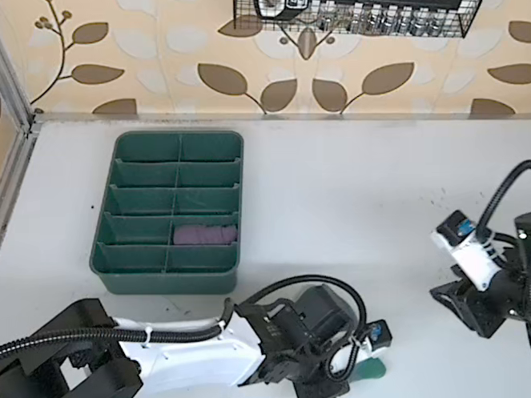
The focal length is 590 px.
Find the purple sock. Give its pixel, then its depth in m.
(187, 234), 0.982 m
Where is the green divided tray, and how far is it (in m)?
(169, 224), 0.982 m
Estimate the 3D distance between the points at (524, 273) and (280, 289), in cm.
30.3
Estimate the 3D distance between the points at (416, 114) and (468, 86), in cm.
11.8
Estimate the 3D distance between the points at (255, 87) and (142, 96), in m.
0.235
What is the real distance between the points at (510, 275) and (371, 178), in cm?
48.5
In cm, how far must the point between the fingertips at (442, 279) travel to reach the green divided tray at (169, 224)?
44.5
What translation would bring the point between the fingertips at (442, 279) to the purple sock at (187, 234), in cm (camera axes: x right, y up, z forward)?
-37.1, 4.5, 18.1
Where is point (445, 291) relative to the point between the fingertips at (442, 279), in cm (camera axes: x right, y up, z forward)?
-2.0, 0.0, -8.0
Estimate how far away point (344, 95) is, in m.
1.228
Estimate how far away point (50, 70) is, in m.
1.180
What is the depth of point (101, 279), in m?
0.934
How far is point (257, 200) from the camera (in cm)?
112.6
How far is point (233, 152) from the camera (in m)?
1.085
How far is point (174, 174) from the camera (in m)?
1.051
